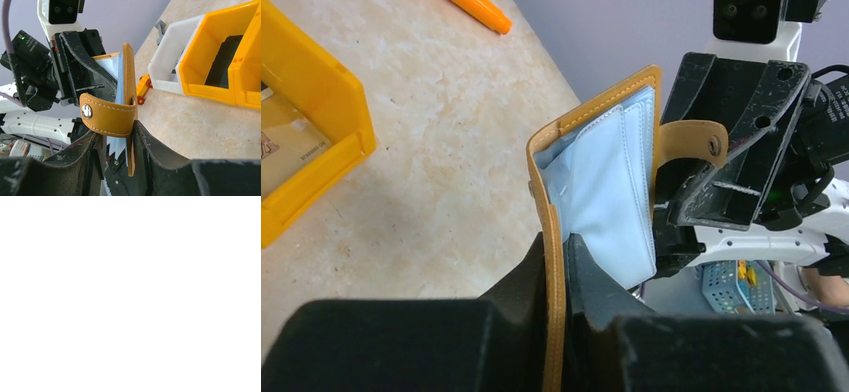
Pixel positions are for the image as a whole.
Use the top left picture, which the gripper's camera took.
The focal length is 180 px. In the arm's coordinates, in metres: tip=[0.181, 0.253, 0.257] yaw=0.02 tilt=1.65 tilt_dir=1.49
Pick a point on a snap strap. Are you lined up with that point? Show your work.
Snap strap: pixel (107, 116)
Spot straight below the gripper: (245, 192)
Gap right in the image: about 0.023 m (measured parallel to the ground, though from here the point appears left of the landing spot)
Gap up in the image: about -0.023 m (measured parallel to the ground, though from here the point appears above the landing spot)
Image right, in the arm's axes = (cos(yaw), sin(yaw)) = (cos(0.02), sin(0.02)) = (1.000, 0.020)
Image up, in the arm's axes = (-sin(yaw), cos(yaw)) = (-0.020, 1.000)
Move = gap right * image right + gap up * image up = 0.023 * (1.000, 0.020) + (-0.023) * (-0.020, 1.000) = (0.023, -0.023) m
Target = tip + move = (0.181, 0.253) + (0.023, -0.023) = (0.204, 0.230) m
Distance to move = sqrt(0.023^2 + (-0.023)^2) = 0.033 m
Lined up (within 0.02 m)? 0.033 >= 0.02, so no
